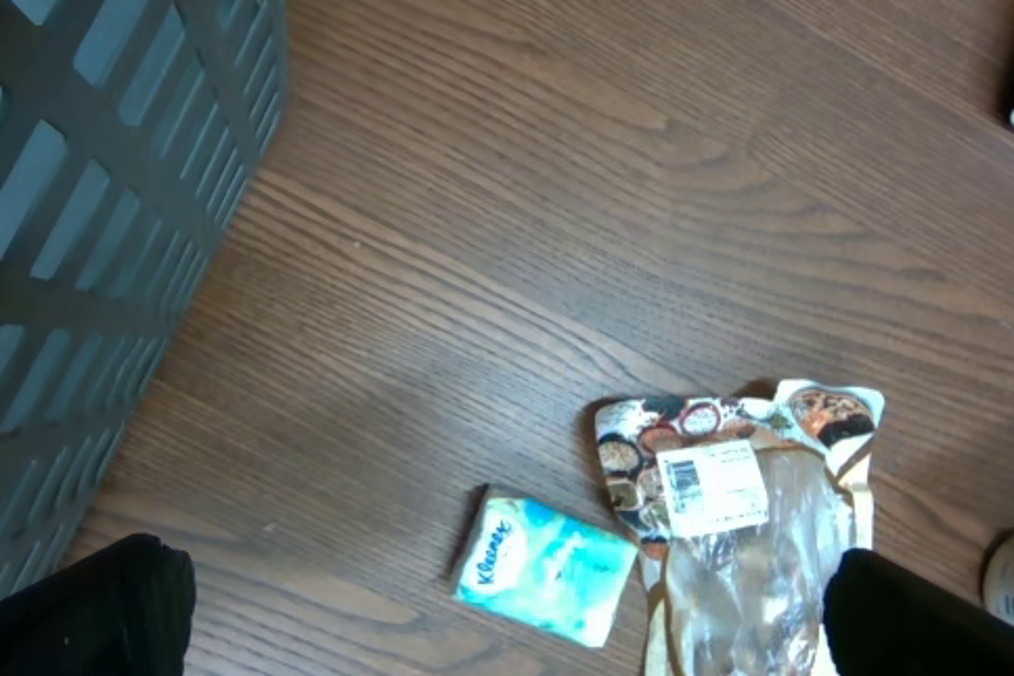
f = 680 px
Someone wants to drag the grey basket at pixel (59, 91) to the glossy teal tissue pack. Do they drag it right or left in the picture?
right
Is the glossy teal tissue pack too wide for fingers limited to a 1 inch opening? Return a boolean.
true
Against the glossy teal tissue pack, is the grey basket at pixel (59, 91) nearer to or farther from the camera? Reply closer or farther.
closer
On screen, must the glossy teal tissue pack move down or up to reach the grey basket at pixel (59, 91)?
up
